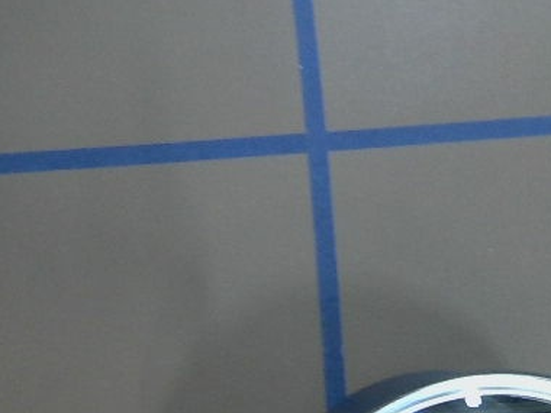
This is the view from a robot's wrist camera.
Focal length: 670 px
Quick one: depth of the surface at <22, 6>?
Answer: ~13.4 inches
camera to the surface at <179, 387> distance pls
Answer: ~12.4 inches
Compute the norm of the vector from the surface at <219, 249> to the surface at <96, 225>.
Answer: ~2.4 inches
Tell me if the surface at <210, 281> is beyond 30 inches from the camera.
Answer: No
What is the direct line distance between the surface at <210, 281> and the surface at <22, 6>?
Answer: ~6.5 inches
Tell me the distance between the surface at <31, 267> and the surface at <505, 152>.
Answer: ~9.4 inches
